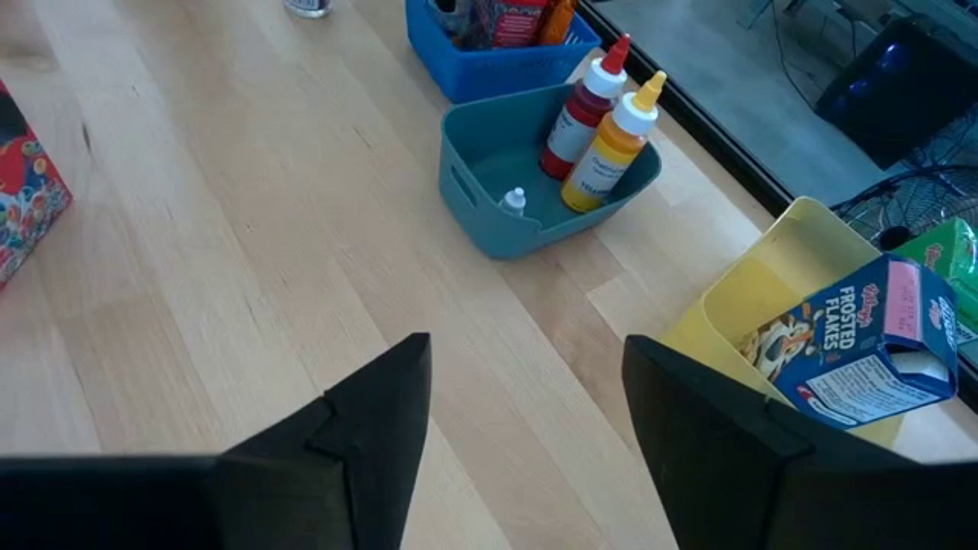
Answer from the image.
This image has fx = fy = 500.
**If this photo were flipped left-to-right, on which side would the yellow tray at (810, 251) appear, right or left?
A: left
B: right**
A

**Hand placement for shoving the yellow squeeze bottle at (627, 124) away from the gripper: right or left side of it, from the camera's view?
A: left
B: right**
A

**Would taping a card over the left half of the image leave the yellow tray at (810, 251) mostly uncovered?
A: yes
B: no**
A

